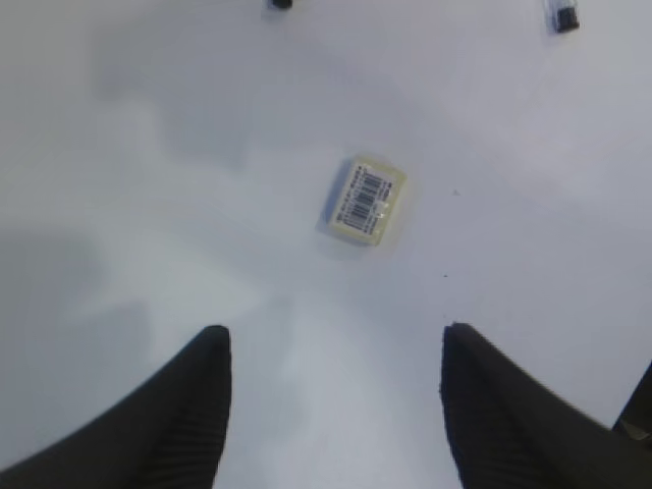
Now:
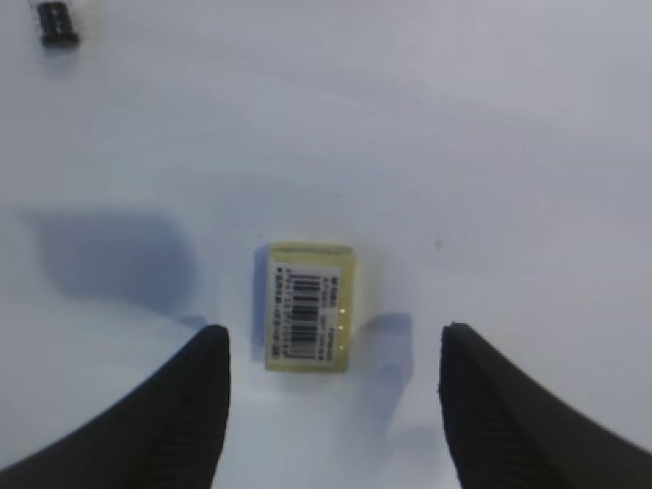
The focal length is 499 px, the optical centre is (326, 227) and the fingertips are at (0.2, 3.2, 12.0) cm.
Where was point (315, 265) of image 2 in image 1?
[381, 172]
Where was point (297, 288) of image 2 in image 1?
[366, 182]
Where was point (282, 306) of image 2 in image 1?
[353, 190]
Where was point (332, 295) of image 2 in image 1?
[385, 194]
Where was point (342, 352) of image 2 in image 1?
[379, 232]
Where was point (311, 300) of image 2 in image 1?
[372, 192]
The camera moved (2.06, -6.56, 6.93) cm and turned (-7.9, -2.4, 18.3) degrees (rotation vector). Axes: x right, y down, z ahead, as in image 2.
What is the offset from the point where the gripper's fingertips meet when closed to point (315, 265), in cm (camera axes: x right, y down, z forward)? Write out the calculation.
Match in image 1: (381, 172)
Lens distortion: small
Corrected for the turn = (381, 172) rotated by (7.9, 2.4, -18.3) degrees = (372, 83)
Shift in y = 83 − 265 = -182 px
Pixels from centre = 83 − 227 = -144 px
Depth = (focal length × move down − pixels from centre × move ahead) ÷ shift = (499 × (-6.56) − (-144) × 6.93) ÷ (-182) = (-3273.44 − (-997.92)) ÷ (-182) = -2275.52 ÷ (-182) = 12.5 cm
Right of the camera = (x − centre x) × depth ÷ focal length = (315 − 326) × 12.5 ÷ 499 = -0.3 cm
Down from the camera = (y − centre y) × depth ÷ focal length = (265 − 227) × 12.5 ÷ 499 = 1.0 cm
From the fingertips = (right, down, depth) − fingertips = (-0.3, 1.0, 12.5) − (0.2, 3.2, 12.0) = (-0.5, -2.2, 0.5) cm
Is that point where the fingertips would close? no
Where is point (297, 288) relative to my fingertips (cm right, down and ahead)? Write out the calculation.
Match in image 1: (366, 182)
Lens distortion: small
Corrected for the turn = (366, 182) rotated by (7.9, 2.4, -18.3) degrees = (360, 98)
Shift in y = 98 − 288 = -190 px
Pixels from centre = 98 − 227 = -129 px
Depth = (focal length × move down − pixels from centre × move ahead) ÷ shift = (499 × (-6.56) − (-129) × 6.93) ÷ (-190) = (-3273.44 − (-893.97)) ÷ (-190) = -2379.47 ÷ (-190) = 12.5 cm
Right of the camera = (x − centre x) × depth ÷ focal length = (297 − 326) × 12.5 ÷ 499 = -0.7 cm
Down from the camera = (y − centre y) × depth ÷ focal length = (288 − 227) × 12.5 ÷ 499 = 1.5 cm
From the fingertips = (right, down, depth) − fingertips = (-0.7, 1.5, 12.5) − (0.2, 3.2, 12.0) = (-0.9, -1.7, 0.5) cm
Is that point where the fingertips would close? maybe
